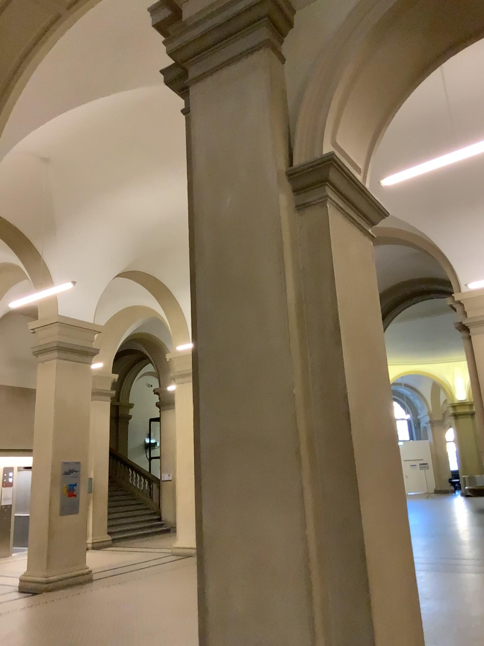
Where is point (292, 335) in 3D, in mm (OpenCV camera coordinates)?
(237, 90, 2461)

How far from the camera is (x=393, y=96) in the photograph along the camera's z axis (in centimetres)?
321

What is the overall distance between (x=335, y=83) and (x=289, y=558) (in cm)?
234

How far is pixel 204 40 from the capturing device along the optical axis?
312cm

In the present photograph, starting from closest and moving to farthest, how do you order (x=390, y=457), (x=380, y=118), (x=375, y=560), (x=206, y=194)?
(x=375, y=560)
(x=390, y=457)
(x=206, y=194)
(x=380, y=118)

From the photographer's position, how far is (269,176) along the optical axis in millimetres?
2742

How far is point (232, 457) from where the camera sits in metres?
2.49

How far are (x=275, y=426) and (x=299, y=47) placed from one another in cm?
210

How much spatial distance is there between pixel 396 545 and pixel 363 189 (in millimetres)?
1938

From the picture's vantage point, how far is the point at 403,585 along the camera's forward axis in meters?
2.58

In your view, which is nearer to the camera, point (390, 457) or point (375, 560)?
point (375, 560)

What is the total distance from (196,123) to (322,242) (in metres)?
1.10

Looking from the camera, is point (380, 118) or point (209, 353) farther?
point (380, 118)

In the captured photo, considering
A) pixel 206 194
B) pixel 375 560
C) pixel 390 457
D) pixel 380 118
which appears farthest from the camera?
pixel 380 118

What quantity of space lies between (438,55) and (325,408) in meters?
2.21

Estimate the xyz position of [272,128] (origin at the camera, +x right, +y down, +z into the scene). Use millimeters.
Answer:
(166, -992, 2838)

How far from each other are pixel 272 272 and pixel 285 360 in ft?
1.44

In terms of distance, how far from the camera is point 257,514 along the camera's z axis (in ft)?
7.73

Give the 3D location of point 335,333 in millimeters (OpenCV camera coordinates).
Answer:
(459, 83, 2607)

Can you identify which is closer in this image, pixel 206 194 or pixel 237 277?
pixel 237 277

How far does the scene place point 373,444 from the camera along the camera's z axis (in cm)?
253

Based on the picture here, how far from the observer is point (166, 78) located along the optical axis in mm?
3430

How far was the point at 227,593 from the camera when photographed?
7.73ft
